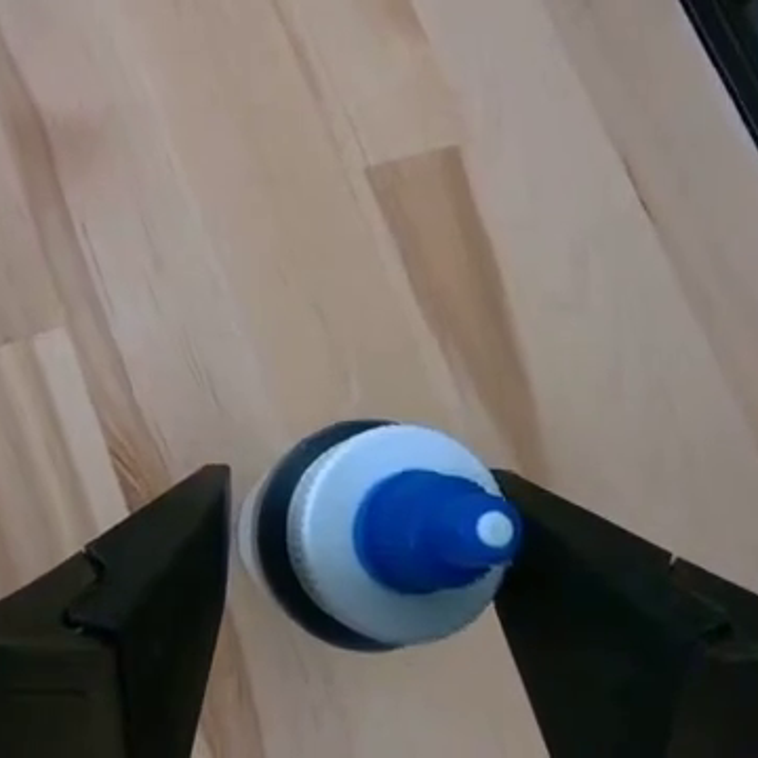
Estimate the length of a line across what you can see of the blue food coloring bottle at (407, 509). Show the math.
Physical size: about 3.4 cm
Opposite edges: (296, 621), (468, 449)
Size in the image = sqrt((468 - 296)^2 + (621 - 449)^2) = 243 px
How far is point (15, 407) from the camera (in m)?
0.17
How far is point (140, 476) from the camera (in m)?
0.17
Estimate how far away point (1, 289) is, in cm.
17.9
